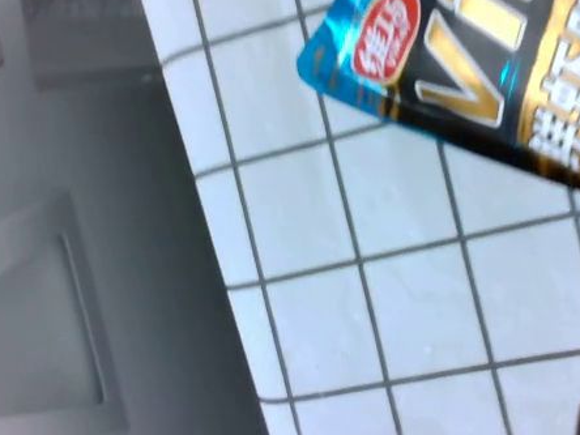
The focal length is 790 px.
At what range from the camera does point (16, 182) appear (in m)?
0.445

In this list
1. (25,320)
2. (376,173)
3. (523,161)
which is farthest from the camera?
(25,320)

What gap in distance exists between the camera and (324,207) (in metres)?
0.313

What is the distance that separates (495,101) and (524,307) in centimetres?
8.4

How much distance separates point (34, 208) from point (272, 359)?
0.193 metres

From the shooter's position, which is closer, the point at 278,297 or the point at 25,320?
the point at 278,297

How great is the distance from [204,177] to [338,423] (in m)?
0.115

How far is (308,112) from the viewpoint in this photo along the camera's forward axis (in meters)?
0.312

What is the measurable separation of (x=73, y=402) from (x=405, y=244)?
0.237 m

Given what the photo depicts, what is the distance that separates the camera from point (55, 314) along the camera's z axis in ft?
1.464

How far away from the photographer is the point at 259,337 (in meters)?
0.327

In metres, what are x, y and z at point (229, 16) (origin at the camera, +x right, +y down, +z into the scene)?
(-0.024, -0.080, 0.321)

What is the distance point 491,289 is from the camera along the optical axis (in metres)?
0.292

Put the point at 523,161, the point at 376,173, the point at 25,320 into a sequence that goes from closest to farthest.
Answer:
the point at 523,161 → the point at 376,173 → the point at 25,320

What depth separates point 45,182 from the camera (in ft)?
1.488

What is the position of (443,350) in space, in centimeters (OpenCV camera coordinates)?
(5.9, 5.1, 30.0)

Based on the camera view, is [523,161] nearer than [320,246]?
Yes

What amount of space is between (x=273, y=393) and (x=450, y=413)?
73 millimetres

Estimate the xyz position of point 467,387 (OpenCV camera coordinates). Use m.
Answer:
(0.067, 0.065, 0.298)

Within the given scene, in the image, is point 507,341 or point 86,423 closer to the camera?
point 507,341

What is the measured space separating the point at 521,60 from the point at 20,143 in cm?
30.5

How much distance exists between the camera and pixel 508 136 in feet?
0.818

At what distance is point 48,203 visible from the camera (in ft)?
1.486
